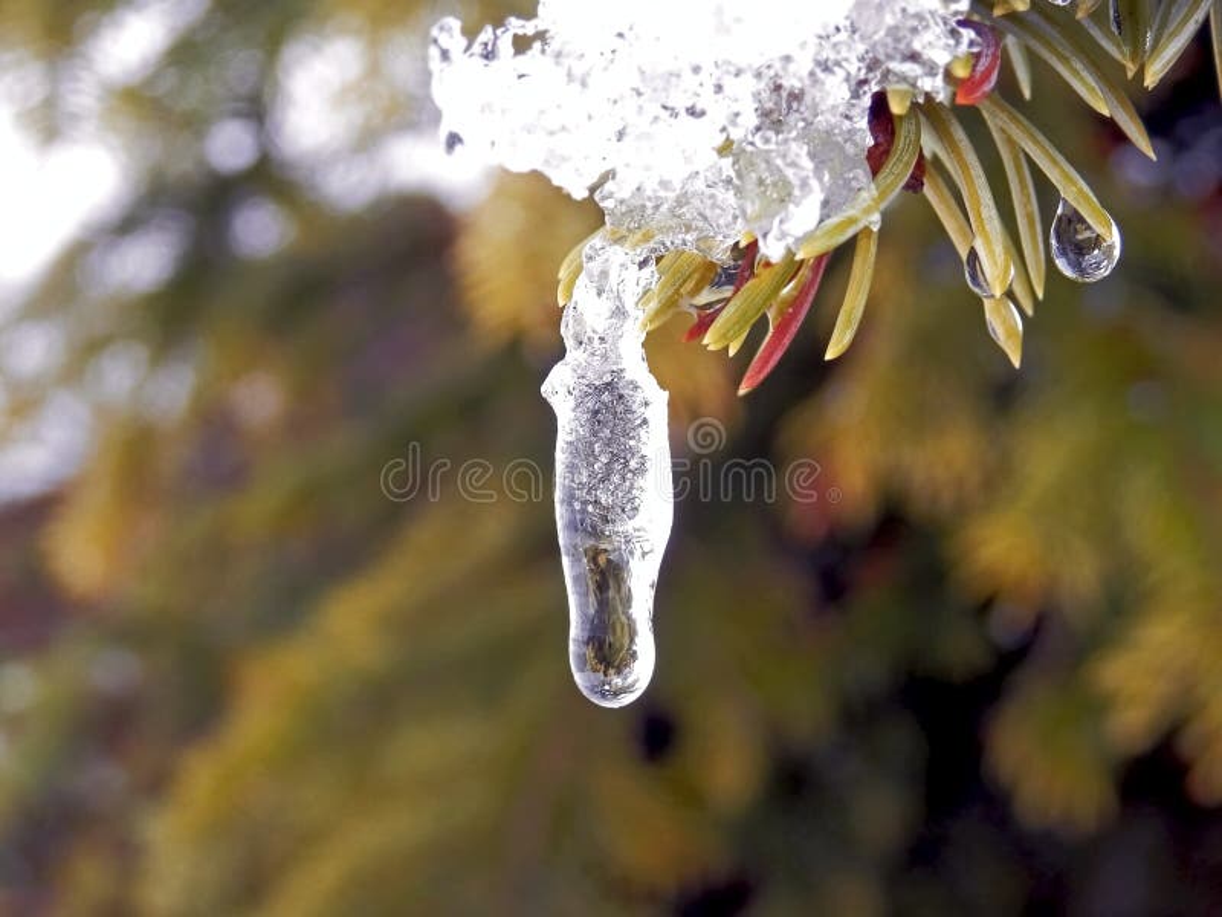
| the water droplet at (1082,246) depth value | 4.9 inches |
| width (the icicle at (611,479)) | 0.3 inches |
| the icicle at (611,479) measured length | 1.2 inches |
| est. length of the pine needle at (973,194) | 0.5 inches |
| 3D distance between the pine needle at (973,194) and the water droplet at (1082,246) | 0.7 inches |
